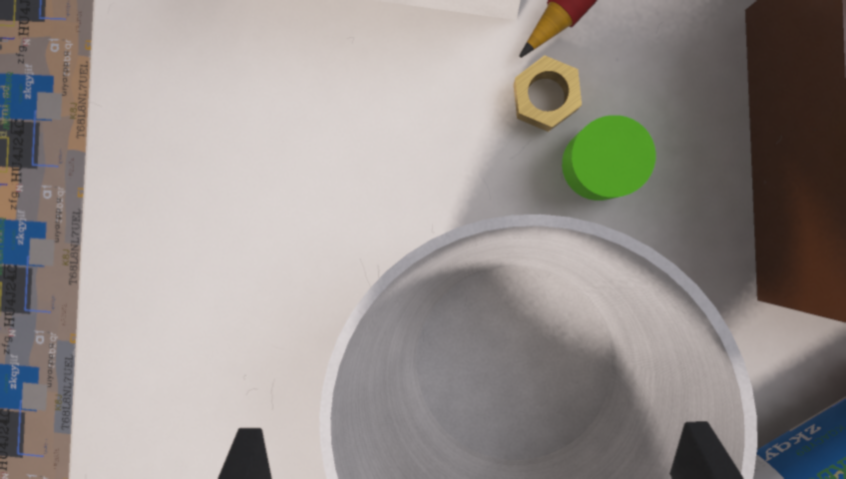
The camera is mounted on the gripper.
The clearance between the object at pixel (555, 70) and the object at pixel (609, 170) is 0.6 centimetres.
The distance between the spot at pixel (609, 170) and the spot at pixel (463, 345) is 7.0 centimetres.
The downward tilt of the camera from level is 85 degrees.
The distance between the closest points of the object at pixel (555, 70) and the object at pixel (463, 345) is 3.9 centimetres.
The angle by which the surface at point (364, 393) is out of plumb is 10 degrees.
